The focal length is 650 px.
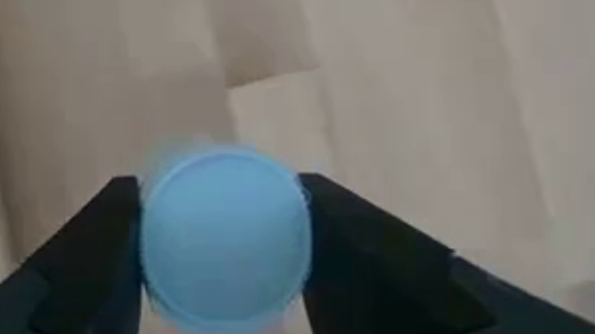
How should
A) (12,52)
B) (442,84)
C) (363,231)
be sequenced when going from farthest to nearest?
1. (442,84)
2. (12,52)
3. (363,231)

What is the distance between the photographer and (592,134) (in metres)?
0.36

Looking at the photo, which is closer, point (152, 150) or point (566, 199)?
point (152, 150)

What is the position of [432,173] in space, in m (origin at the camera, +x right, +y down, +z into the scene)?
(0.066, 0.002, 0.351)

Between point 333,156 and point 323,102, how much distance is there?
28 mm

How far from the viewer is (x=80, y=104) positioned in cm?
32.4

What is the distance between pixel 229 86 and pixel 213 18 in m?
0.04

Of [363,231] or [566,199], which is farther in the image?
[566,199]

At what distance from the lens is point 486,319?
6.8 centimetres

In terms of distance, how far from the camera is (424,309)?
0.07 meters

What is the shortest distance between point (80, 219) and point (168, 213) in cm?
1.3

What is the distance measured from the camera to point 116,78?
0.33 meters

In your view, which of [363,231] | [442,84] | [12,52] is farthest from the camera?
[442,84]

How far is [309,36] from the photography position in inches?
13.19

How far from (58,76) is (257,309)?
0.867ft

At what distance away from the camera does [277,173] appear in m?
0.10

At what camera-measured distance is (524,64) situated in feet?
1.15

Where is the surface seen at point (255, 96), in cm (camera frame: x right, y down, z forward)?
(-2.2, -3.6, 33.5)

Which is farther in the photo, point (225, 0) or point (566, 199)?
point (566, 199)

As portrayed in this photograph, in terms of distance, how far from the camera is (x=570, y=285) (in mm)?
367

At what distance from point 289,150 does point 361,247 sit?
260mm

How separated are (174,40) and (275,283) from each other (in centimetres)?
25.3

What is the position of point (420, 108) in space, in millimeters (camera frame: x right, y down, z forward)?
(60, -31, 347)
